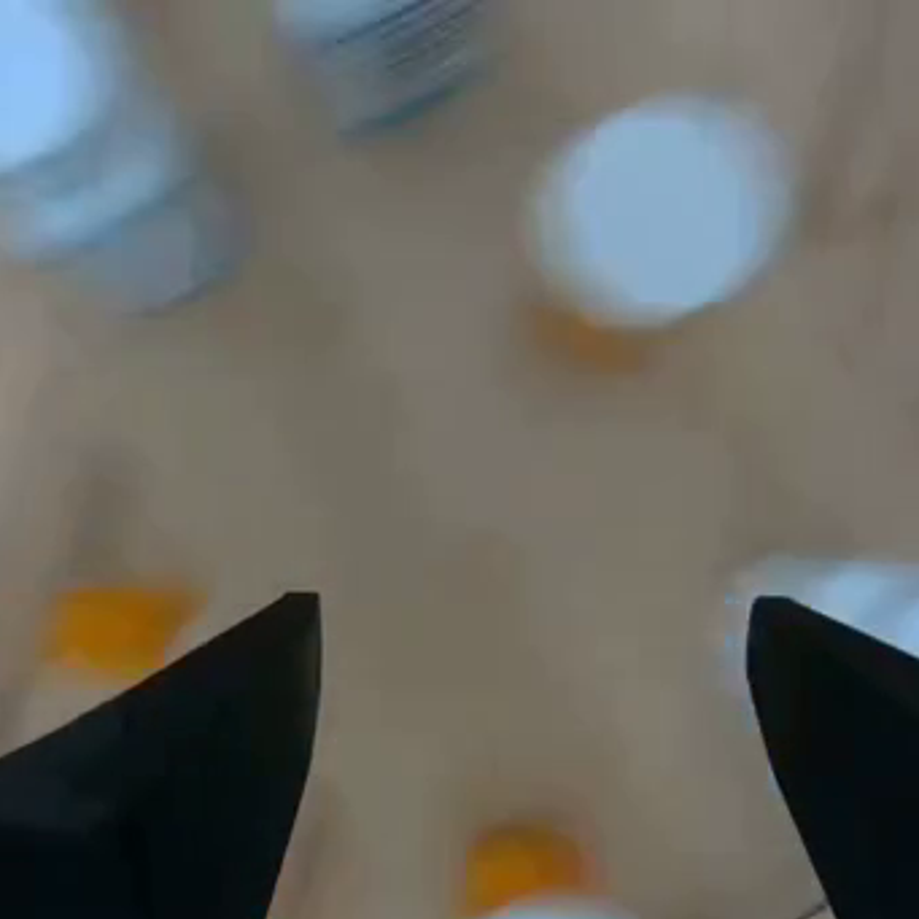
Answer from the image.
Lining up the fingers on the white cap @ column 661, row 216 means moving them 2.9cm right and 4.8cm up.
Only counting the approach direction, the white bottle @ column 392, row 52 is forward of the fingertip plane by 14.4cm.
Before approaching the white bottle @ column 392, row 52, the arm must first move 3.1cm left and 8.5cm up.
